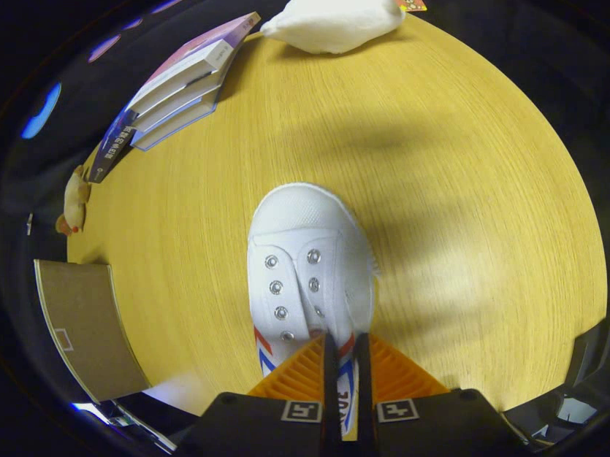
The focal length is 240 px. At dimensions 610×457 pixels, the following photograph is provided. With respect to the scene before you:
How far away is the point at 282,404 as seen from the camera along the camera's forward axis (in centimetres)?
6.3

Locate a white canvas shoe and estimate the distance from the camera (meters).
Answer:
(307,265), 0.145 meters

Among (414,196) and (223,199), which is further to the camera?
(223,199)

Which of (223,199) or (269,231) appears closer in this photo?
(269,231)

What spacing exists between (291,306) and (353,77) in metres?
0.254

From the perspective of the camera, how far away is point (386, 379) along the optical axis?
0.081m

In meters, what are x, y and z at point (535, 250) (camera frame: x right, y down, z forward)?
(0.171, 0.015, 0.117)

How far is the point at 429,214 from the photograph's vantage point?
0.155 metres

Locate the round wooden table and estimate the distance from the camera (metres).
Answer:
[460,190], 0.149 metres

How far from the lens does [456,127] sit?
0.157 m

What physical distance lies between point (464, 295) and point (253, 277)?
0.489 ft

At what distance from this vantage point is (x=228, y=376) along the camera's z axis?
7.80 inches

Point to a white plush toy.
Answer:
(333,18)

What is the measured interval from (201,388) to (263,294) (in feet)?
0.717

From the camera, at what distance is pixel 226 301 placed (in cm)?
20.7

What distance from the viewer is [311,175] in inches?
7.69

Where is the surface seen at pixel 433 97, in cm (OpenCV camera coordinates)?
(11.0, -14.5, 16.8)

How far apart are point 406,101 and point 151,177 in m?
0.343

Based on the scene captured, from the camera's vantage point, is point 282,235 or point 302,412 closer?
point 302,412

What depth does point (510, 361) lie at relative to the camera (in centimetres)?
10.6
